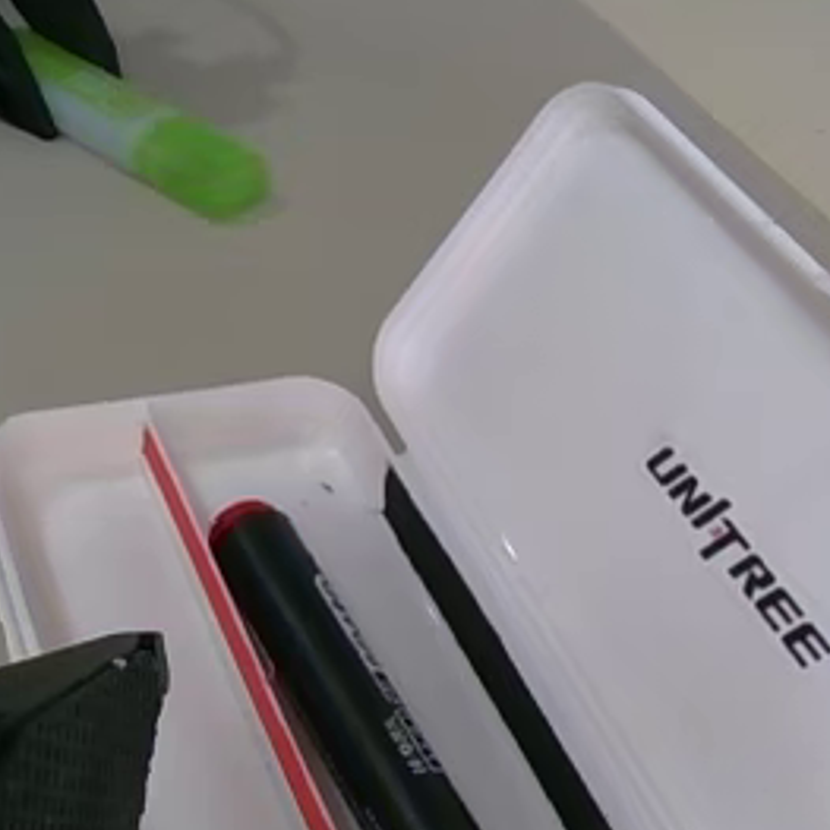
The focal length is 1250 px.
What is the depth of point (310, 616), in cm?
24.2
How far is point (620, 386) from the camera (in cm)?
24.4
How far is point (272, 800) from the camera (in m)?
0.236
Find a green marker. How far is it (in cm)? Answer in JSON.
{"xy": [184, 159], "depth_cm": 35.9}
